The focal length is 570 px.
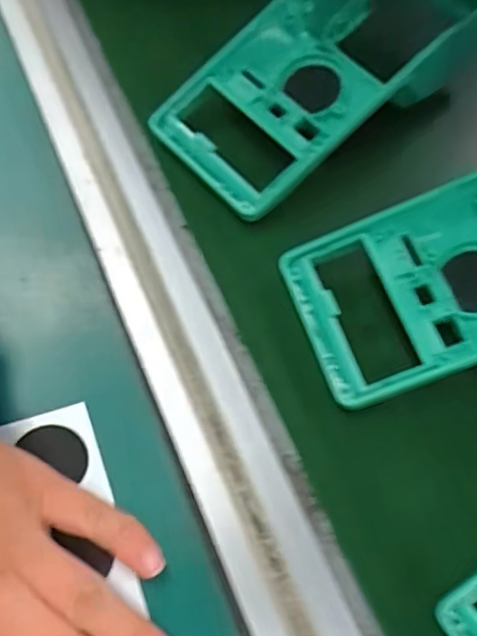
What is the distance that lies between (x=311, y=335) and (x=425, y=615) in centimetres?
12.4

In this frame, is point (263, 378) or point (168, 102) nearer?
point (263, 378)

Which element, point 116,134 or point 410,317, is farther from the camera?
point 116,134

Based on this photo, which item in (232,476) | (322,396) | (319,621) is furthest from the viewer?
(322,396)

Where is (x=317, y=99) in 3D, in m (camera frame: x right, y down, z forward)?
(0.041, -0.112, 0.317)

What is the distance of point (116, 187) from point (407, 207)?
13.9 centimetres

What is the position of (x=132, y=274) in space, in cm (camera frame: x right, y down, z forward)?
(-4.9, -2.0, 26.7)

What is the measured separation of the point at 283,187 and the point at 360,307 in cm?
7.0

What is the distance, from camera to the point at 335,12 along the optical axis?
350mm

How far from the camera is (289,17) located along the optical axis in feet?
1.07

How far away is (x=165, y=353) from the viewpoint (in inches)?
9.65

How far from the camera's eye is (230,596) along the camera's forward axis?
201mm

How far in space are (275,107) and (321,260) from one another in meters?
0.09

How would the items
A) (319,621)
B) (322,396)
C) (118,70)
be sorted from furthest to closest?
1. (118,70)
2. (322,396)
3. (319,621)

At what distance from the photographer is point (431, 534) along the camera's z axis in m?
0.23

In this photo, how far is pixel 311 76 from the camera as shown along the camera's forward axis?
322 mm

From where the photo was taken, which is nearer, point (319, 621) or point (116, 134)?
point (319, 621)

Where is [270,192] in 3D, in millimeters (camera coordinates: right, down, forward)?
(15, -59, 285)

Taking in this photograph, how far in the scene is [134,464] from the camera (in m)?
0.23

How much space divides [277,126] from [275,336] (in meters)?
0.11

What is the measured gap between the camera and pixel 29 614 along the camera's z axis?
171mm

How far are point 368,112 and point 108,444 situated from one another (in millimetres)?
203

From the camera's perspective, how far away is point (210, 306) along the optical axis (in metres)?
0.27
